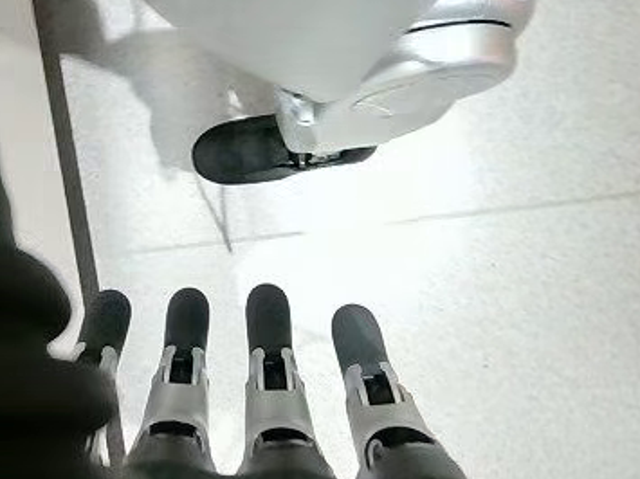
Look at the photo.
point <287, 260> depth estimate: 555 millimeters.
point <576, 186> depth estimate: 563 millimeters.
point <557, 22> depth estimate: 540 millimeters.
